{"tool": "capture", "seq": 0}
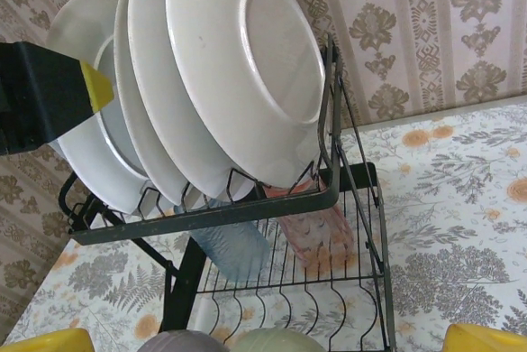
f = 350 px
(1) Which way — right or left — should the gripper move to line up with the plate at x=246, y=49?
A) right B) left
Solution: B) left
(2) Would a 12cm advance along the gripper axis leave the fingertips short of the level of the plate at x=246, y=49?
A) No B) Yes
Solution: B) Yes
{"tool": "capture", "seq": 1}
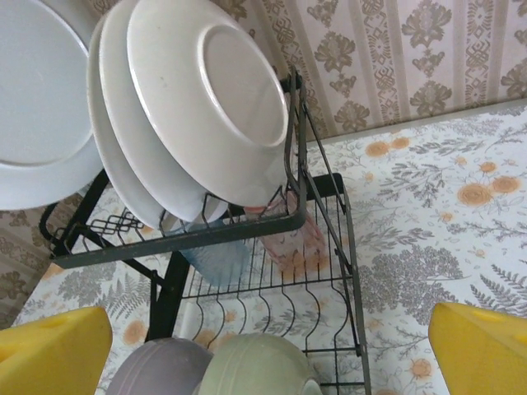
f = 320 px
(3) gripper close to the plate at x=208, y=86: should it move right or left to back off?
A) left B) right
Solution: B) right
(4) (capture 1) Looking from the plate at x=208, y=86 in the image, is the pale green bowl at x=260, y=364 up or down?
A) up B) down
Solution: B) down
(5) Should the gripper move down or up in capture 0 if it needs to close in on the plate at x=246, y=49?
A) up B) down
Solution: A) up
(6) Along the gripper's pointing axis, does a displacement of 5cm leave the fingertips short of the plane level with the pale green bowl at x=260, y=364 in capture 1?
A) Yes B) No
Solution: A) Yes
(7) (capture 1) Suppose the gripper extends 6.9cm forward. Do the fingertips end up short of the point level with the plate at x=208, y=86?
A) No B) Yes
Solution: B) Yes
